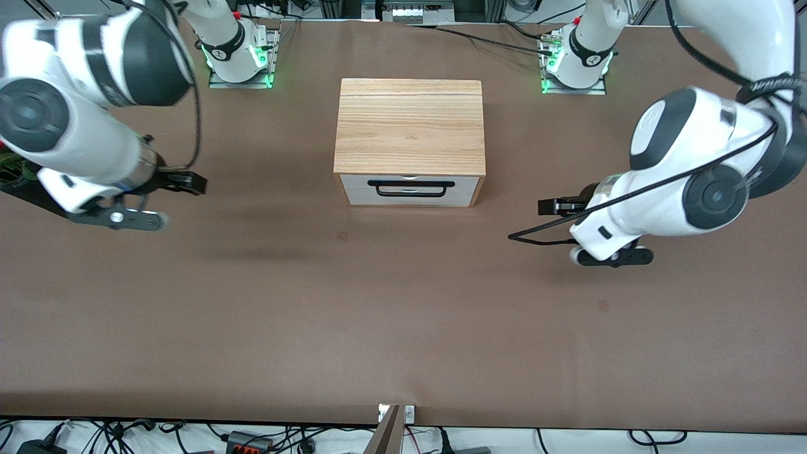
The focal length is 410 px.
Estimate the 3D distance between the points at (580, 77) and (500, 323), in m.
0.766
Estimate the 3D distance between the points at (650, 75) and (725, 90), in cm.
22.4
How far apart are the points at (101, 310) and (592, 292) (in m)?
1.256
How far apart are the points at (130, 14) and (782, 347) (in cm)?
146.3
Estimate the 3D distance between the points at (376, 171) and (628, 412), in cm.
81.8
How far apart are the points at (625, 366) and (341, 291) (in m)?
0.722
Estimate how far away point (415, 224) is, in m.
1.122
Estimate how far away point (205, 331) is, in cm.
103.0
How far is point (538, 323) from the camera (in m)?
1.034
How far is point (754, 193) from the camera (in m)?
0.489
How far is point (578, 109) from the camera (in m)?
1.235
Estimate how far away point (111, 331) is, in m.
1.030
